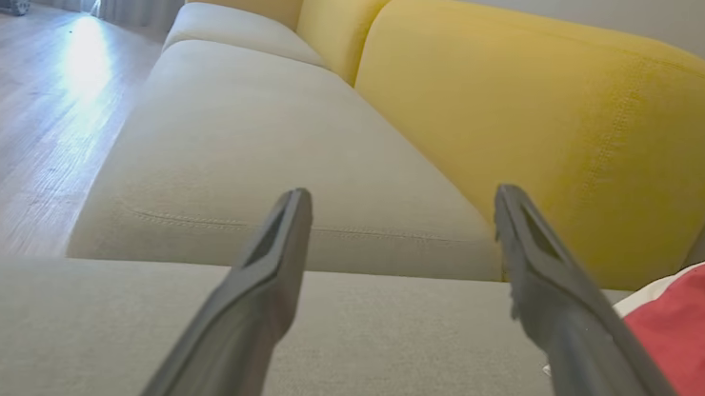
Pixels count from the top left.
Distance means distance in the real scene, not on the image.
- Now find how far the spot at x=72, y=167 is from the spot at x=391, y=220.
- Straight line: 101.9 cm.
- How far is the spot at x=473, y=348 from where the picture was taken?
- Around 36.8 cm.
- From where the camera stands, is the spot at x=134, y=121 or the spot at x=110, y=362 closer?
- The closer one is the spot at x=110, y=362.
